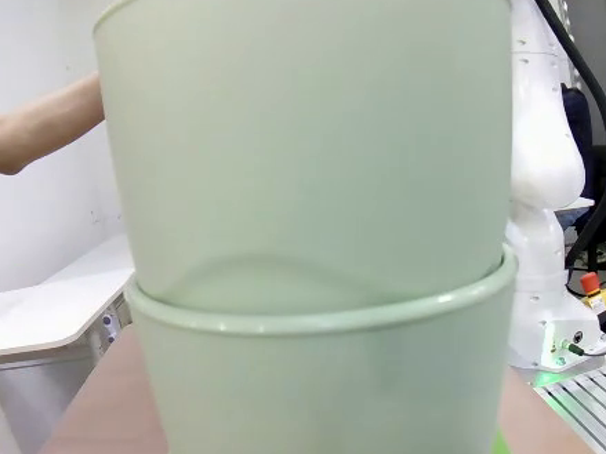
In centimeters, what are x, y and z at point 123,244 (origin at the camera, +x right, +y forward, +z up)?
(-104.0, 277.1, -9.1)

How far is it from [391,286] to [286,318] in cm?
1.7

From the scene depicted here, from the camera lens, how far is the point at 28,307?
1298 millimetres

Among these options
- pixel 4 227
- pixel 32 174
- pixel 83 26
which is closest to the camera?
pixel 4 227

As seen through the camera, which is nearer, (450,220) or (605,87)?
(450,220)

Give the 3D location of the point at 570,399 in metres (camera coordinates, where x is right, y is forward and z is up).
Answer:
(0.434, 0.690, -0.268)

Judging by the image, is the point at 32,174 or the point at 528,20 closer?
the point at 528,20

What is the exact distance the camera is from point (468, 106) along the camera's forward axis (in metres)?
0.08

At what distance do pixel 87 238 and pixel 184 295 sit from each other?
3442 mm

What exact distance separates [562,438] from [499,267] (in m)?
0.44

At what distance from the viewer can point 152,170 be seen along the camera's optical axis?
0.256 ft

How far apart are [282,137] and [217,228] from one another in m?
0.02

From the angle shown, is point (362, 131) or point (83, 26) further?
point (83, 26)

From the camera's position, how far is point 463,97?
75 mm

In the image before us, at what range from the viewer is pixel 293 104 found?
69 millimetres

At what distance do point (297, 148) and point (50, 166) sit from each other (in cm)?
307.6

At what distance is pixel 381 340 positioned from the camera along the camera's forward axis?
2.95 inches

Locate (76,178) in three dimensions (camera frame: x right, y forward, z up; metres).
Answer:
(-1.524, 3.134, 0.351)

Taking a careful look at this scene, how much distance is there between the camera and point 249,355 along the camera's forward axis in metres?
0.08

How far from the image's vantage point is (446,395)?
0.08 metres

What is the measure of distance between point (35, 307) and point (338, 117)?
1.46 meters

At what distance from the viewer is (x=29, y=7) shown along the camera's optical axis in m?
2.49

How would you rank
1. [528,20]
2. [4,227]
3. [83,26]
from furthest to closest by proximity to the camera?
[83,26] > [4,227] > [528,20]
